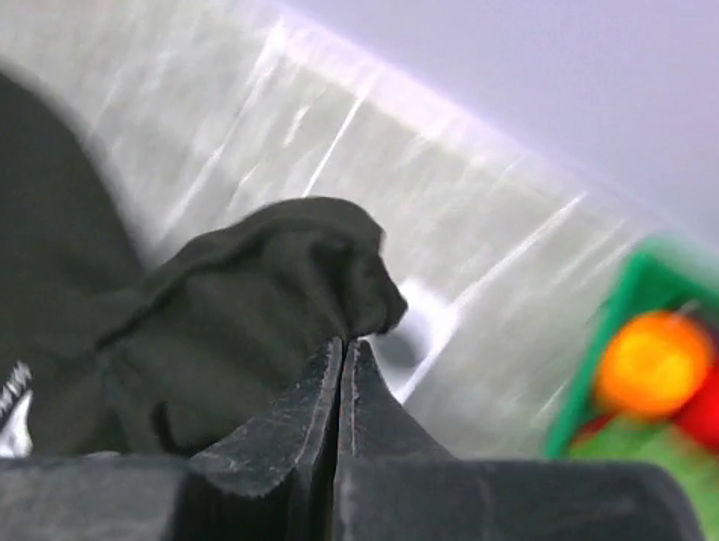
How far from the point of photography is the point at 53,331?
43.1cm

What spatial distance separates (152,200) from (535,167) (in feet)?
1.23

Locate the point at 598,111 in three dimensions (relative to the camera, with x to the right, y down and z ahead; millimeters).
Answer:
(196, -130, 486)

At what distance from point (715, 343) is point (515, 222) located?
20.2 cm

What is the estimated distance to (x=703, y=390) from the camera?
46.7 cm

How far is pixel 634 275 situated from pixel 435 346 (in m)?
0.18

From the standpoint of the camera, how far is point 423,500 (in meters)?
0.03

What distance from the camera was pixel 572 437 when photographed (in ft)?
1.53

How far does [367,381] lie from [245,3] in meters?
0.64

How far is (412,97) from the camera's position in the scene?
61.7cm

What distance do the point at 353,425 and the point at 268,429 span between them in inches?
0.50

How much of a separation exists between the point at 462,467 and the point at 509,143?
59.0 cm

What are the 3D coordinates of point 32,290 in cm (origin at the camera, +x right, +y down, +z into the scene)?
(-24.3, 1.5, 44.3)

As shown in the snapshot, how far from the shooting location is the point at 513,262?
22.10 inches

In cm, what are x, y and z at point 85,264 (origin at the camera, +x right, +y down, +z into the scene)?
(-20.8, -0.5, 45.3)

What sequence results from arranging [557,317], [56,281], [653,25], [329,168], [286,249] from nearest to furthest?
[286,249] → [653,25] → [56,281] → [557,317] → [329,168]

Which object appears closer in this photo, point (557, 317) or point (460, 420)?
point (460, 420)

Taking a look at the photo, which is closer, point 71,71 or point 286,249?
point 286,249

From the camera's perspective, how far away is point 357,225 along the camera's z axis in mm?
160

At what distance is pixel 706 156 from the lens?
0.46 metres

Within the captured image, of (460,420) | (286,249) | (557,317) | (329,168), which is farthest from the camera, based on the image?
(329,168)

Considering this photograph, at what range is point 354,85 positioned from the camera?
62.8cm

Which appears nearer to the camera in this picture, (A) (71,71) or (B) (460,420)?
(B) (460,420)
